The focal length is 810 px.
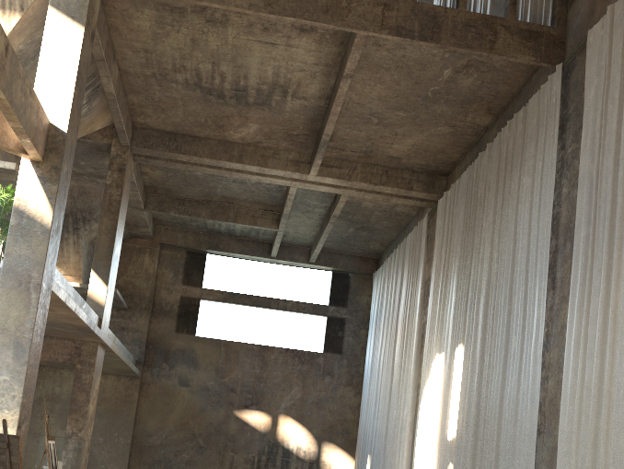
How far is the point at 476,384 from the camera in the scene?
1539 centimetres

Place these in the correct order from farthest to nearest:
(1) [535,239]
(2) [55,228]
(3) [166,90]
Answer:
(3) [166,90]
(1) [535,239]
(2) [55,228]

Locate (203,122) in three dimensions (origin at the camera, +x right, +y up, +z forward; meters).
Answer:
(-2.60, 2.66, 20.08)

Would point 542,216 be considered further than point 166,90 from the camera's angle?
No

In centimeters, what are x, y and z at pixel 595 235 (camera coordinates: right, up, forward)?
(400, -2, 1145)

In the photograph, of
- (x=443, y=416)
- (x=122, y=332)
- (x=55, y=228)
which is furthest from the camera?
(x=122, y=332)

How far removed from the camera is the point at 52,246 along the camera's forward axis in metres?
12.8

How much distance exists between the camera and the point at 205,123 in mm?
20168

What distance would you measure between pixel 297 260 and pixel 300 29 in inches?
598

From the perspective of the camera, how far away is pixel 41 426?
27.3 metres

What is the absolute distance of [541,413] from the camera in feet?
41.3

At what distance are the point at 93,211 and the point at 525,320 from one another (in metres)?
15.5

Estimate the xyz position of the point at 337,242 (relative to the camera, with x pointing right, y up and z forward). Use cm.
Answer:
(90, -32, 2891)

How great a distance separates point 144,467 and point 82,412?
9.63 meters

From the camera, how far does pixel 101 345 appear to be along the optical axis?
1980 centimetres

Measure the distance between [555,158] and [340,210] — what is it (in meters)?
10.5

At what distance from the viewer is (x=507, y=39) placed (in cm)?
1439

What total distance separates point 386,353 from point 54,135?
14.7 m

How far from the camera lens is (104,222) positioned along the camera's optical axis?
2013 cm

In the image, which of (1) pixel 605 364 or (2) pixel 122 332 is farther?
(2) pixel 122 332

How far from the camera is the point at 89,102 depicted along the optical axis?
1884 centimetres

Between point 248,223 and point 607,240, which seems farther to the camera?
point 248,223

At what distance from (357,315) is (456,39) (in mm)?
16937
